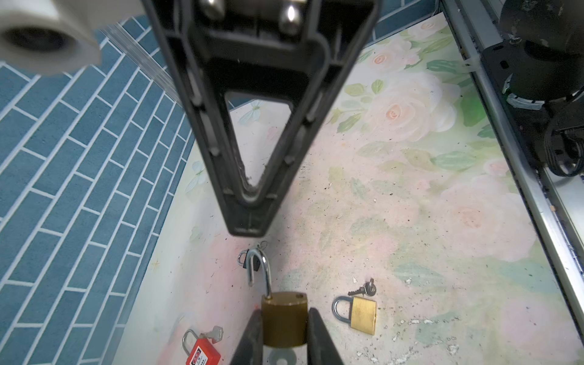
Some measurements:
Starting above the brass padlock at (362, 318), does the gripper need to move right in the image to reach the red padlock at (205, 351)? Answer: No.
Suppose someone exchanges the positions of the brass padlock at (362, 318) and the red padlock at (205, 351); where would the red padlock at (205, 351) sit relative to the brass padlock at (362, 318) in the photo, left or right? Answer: Right.
